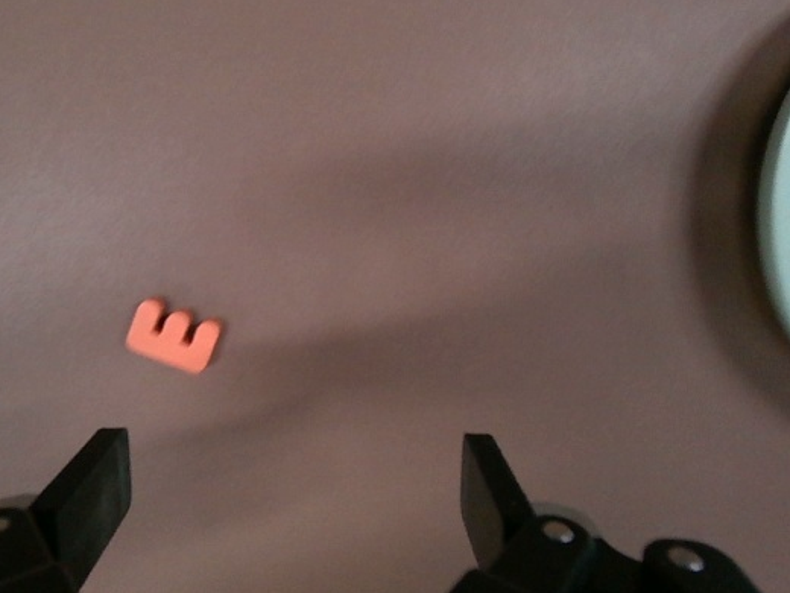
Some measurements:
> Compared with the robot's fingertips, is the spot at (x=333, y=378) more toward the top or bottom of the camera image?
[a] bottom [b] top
b
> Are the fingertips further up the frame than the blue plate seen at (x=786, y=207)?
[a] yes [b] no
b
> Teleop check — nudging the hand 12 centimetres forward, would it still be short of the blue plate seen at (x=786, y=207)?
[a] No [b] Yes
a
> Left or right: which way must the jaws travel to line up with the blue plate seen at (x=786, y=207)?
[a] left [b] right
b
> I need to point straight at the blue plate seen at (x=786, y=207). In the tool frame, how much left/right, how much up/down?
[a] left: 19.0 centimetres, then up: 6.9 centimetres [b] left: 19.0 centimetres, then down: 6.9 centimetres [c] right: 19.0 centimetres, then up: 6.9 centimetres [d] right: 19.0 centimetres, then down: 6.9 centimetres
c
